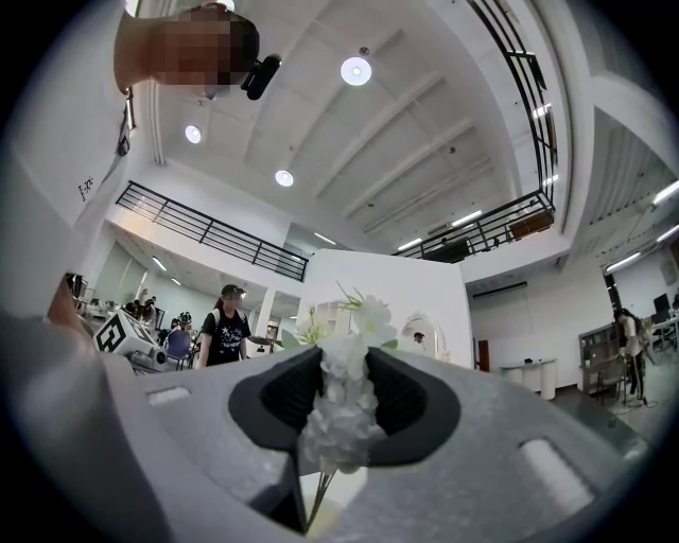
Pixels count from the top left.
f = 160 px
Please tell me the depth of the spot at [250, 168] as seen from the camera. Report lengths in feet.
15.3 ft
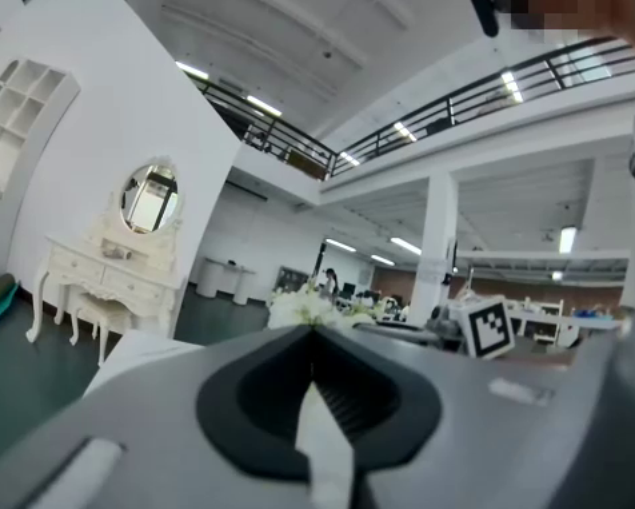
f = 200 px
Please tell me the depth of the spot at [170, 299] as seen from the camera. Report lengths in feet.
3.6 ft
